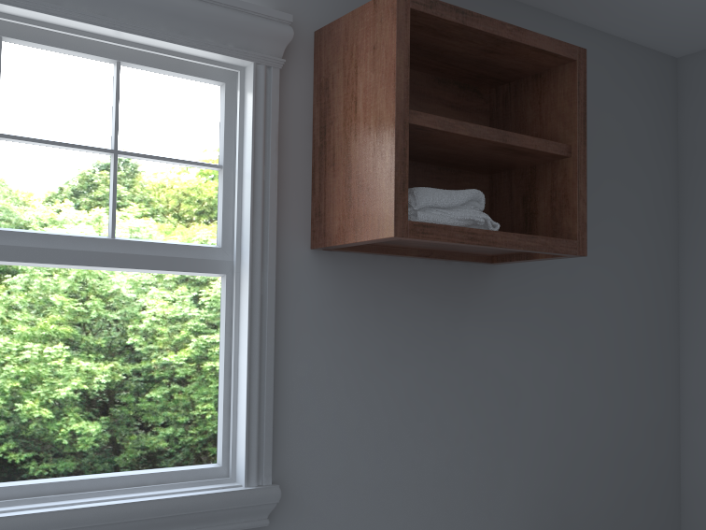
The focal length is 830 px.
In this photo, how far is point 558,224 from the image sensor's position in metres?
2.23

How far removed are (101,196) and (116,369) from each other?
2.96 meters

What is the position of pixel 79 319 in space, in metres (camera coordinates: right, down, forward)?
(-4.40, 0.88, 13.62)

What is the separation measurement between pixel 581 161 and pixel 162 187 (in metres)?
13.1

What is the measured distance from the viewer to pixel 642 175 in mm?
2920

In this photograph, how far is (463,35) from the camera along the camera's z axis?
6.74 feet

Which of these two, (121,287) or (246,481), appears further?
(121,287)

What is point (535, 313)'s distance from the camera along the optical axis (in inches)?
101

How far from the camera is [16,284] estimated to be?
13.4 metres

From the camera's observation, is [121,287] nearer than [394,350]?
No

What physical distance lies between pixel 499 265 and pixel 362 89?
0.79 m

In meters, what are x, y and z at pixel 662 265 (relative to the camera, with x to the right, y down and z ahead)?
(1.13, 0.00, 2.96)

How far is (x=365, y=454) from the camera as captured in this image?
218cm

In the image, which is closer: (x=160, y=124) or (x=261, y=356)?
(x=261, y=356)

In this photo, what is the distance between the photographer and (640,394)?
2840 millimetres

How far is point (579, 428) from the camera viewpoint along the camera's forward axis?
265cm

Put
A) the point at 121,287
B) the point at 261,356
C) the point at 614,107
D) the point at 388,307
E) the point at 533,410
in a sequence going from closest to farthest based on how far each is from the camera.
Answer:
the point at 261,356
the point at 388,307
the point at 533,410
the point at 614,107
the point at 121,287

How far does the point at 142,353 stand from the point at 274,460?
12.2m

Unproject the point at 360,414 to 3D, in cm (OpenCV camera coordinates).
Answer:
(2, 39, 218)

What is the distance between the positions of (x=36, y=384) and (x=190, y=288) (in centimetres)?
285

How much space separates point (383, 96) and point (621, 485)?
1.65m

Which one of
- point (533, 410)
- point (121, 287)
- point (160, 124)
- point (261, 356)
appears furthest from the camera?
point (160, 124)

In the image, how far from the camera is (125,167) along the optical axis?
47.8 ft
